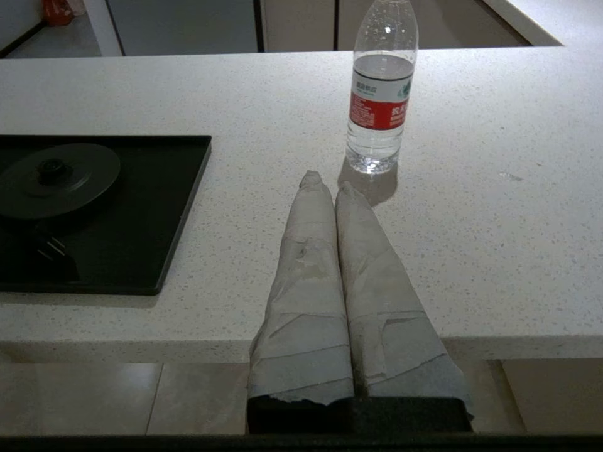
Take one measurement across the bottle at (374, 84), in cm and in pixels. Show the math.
True size ≈ 5.7 cm
Edge pixels: (352, 82), (409, 89)
Size in the image = √((409 − 352)² + (89 − 82)²) = 57 px
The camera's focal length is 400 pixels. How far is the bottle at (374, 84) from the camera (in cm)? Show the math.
Depth = focal length × true size / size in the image = 400 × 5.7 / 57 = 40.0 cm
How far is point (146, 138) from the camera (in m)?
0.51
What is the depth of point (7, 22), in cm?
252.8
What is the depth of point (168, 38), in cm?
165.5
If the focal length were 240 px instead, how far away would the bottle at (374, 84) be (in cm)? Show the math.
Depth = focal length × true size / size in the image = 240 × 5.7 / 57 = 24.0 cm
